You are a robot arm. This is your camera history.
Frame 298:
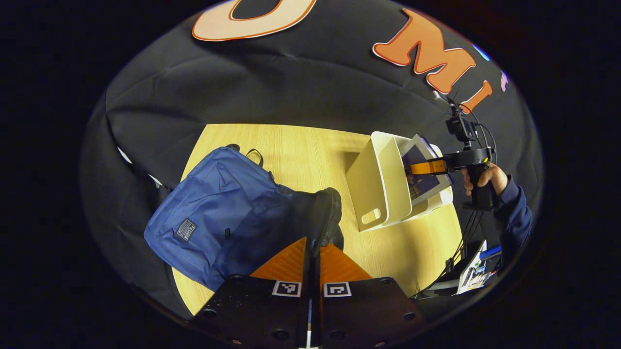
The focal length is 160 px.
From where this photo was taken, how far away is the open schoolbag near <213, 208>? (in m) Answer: Looks like 0.247m.
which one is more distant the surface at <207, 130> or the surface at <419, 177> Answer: The surface at <207, 130> is the farther one.
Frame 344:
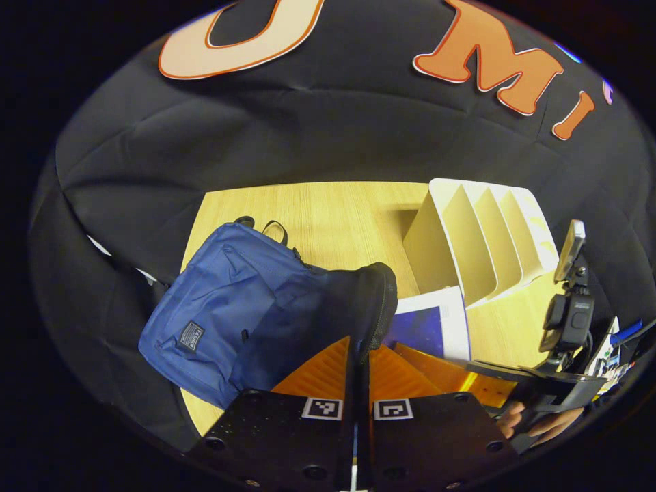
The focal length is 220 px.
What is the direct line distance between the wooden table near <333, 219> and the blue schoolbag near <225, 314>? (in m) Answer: Straight line: 0.360m.
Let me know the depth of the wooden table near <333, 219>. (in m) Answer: Looks like 0.537m.
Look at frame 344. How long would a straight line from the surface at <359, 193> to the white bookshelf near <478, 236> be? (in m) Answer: ~0.350m
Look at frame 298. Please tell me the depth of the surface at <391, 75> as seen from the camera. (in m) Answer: I'd say 0.298m.
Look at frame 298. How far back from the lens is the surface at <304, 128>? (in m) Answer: 0.585m, roughly.
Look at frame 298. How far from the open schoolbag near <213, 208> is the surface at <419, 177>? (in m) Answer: Somewhere around 0.470m.
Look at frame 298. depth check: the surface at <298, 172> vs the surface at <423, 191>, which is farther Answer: The surface at <298, 172> is farther.
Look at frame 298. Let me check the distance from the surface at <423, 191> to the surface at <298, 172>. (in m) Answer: About 0.363m apart.
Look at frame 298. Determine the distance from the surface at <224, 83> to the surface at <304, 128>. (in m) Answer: The distance is about 0.362m.
